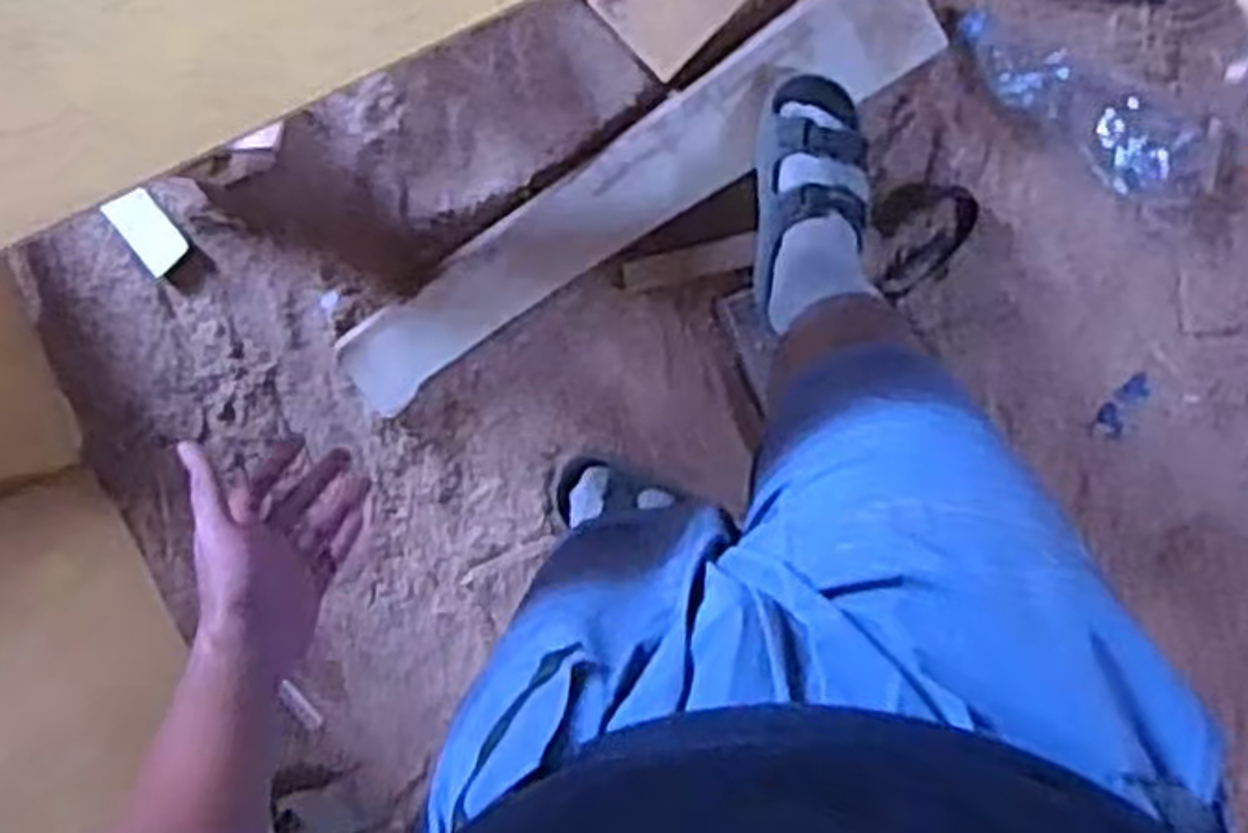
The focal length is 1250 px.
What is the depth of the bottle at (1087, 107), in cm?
136.0
